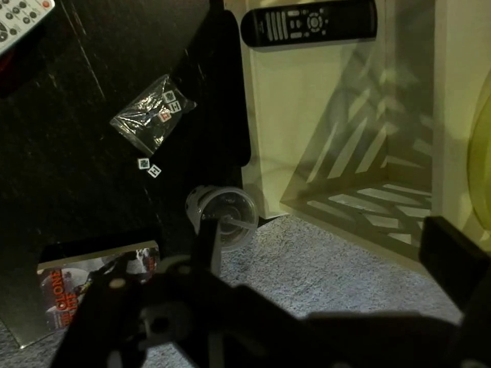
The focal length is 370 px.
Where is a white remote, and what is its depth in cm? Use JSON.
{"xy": [0, 23], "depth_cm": 43.4}
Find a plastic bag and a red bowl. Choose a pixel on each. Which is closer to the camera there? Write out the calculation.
Plastic bag: pixel (146, 121), depth: about 59.9 cm
Red bowl: pixel (0, 63), depth: about 47.4 cm
Comparison: 47.4 < 59.9
Answer: red bowl
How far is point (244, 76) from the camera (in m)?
0.588
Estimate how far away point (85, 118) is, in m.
0.564
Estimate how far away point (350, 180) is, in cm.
68.6
